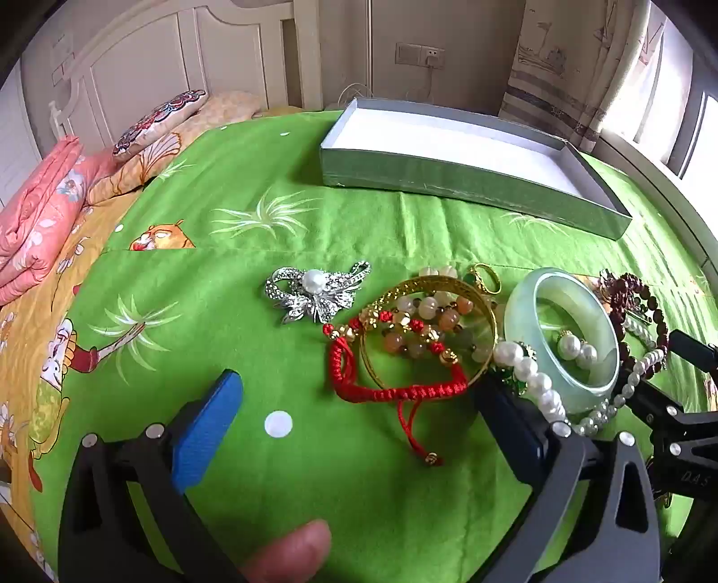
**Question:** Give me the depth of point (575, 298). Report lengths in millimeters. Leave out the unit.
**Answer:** 121

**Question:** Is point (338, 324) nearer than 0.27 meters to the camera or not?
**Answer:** Yes

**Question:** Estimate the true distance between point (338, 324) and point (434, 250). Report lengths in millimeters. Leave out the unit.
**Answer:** 74

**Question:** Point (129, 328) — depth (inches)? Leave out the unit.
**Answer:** 4.9

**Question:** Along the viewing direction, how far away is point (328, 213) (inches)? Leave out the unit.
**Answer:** 7.1

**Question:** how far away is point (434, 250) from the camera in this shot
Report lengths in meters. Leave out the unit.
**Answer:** 0.159

